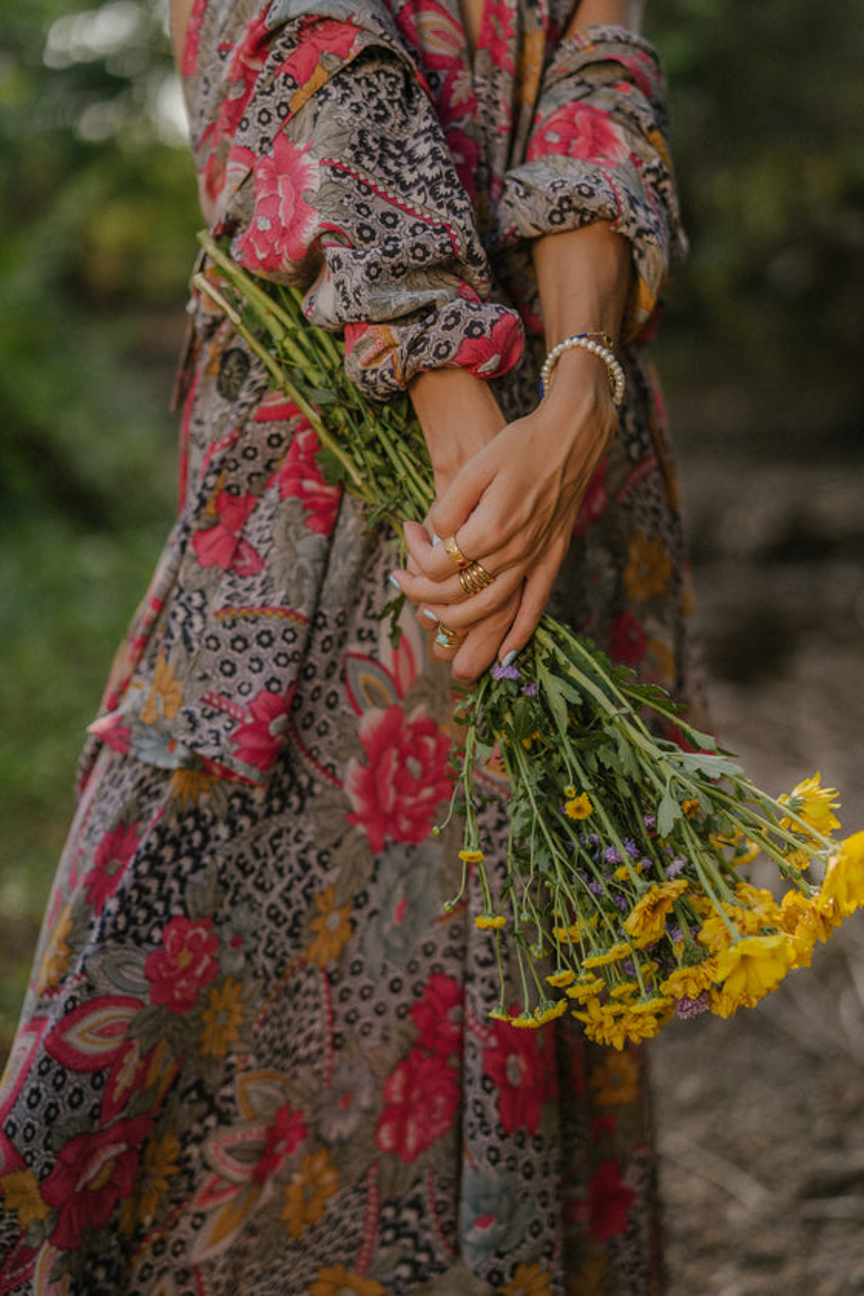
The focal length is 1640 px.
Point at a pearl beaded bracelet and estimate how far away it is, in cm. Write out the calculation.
Position in the image: (596, 349)
Endpoints: (548, 355), (622, 369)
Size in the image = sqrt((622 - 548)^2 + (369 - 355)^2) = 75 px
Real size ≈ 5.0 cm
Depth = focal length * real size / size in the image = 1640 * 5.0 / 75 = 109.3 cm
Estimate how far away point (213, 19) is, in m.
1.129
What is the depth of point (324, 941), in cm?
119.1
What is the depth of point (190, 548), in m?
1.166
